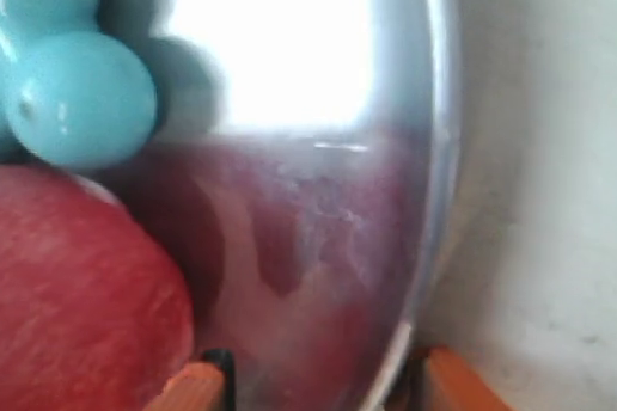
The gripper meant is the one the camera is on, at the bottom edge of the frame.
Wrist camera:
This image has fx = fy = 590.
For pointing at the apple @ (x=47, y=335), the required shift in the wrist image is up.
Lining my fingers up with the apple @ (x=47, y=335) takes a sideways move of 5.2 centimetres to the left.
